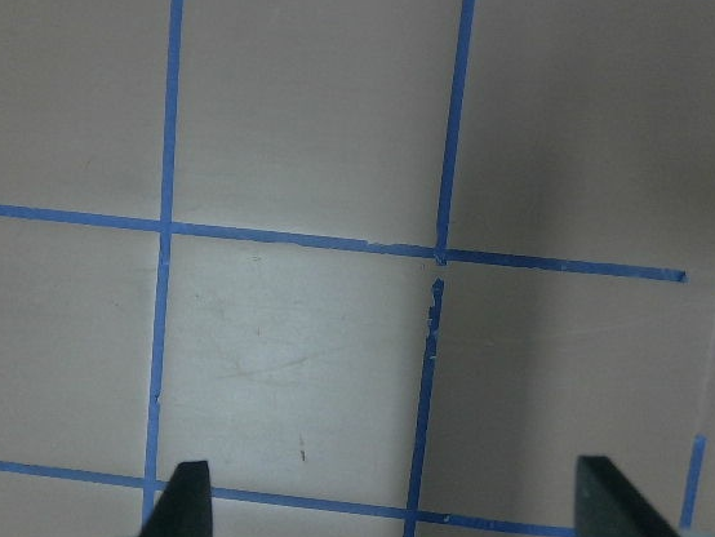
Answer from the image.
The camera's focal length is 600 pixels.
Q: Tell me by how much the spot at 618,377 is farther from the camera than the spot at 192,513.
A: Around 15.3 inches.
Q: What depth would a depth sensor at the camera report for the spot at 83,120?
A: Around 19.9 inches.
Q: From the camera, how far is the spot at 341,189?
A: Around 19.9 inches.
